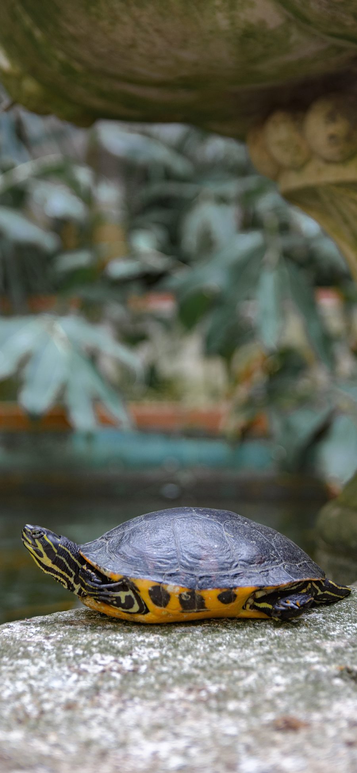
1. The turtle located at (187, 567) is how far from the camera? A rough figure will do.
Roughly 31 in
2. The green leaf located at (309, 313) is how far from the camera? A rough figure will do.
Roughly 68 in
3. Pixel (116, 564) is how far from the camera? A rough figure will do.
Roughly 31 in
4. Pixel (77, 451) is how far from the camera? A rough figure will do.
Roughly 85 in
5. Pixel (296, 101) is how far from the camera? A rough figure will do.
Roughly 43 in
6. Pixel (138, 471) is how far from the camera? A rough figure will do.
Roughly 86 in
